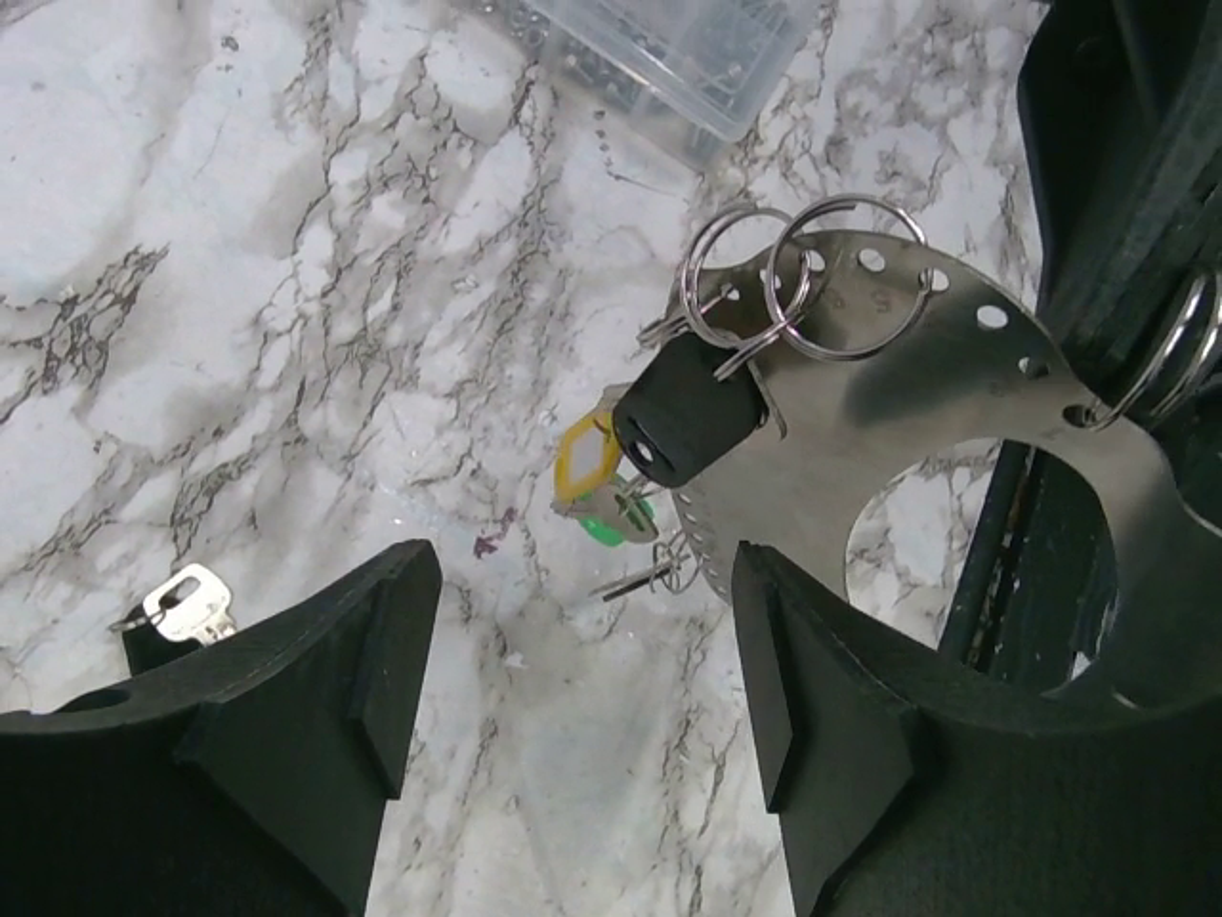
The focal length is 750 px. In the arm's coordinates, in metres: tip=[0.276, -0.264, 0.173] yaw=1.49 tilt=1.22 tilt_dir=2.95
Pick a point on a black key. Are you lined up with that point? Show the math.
Black key: at (680, 419)
Spot straight below the gripper: (478, 638)
Gap right in the picture: about 0.014 m
Gap up in the picture: about 0.026 m
Picture right, in the arm's axes = (cos(yaw), sin(yaw)) = (cos(1.49), sin(1.49)) = (0.081, 0.997)
Picture up, in the arm's axes = (-sin(yaw), cos(yaw)) = (-0.997, 0.081)
Move = gap right * picture right + gap up * picture up = 0.014 * (0.081, 0.997) + 0.026 * (-0.997, 0.081) = (-0.025, 0.016) m
Goal = tip + move = (0.276, -0.264) + (-0.025, 0.016) = (0.251, -0.248) m
Distance to move = sqrt((-0.025)^2 + 0.016^2) = 0.030 m
Lined up (within 0.02 m)? 0.030 >= 0.02, so no
